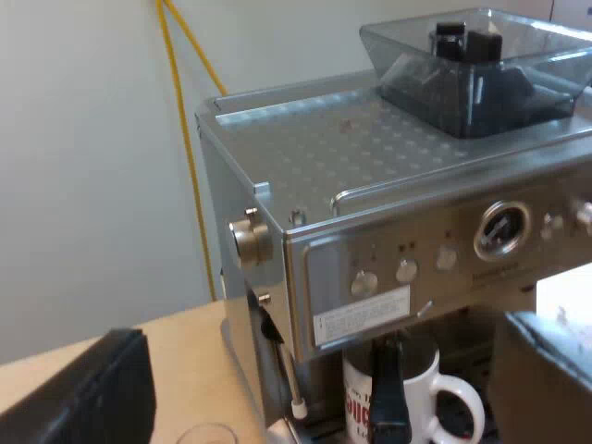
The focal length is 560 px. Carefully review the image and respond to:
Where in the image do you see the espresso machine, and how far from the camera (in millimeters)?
(370, 166), 375 millimeters

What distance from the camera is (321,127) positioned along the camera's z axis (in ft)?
1.457

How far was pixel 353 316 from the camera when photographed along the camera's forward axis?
356 mm

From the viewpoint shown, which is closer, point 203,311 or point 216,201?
point 216,201

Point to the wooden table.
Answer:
(176, 351)

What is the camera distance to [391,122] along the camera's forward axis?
44.3 cm

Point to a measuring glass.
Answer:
[205,433]

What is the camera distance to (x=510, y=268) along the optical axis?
15.52 inches

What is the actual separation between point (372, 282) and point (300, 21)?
0.784 m

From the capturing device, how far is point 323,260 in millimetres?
325

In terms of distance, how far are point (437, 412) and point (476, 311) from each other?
10.9 centimetres

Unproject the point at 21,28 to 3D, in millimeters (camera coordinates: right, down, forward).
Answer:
(-418, -309, 838)

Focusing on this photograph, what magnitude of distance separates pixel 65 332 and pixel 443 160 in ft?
2.963

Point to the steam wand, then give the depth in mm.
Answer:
(289, 375), 482 mm

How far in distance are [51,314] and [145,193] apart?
0.928 ft

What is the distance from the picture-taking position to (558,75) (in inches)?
15.94

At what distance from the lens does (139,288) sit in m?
1.087

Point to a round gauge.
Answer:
[502, 229]

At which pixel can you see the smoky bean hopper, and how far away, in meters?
(472, 65), 0.374 meters

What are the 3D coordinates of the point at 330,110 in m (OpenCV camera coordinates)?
(0.023, -0.107, 0.477)

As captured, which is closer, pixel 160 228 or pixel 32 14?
pixel 32 14

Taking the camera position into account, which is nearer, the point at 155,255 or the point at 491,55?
the point at 491,55

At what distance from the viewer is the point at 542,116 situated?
42.0 cm
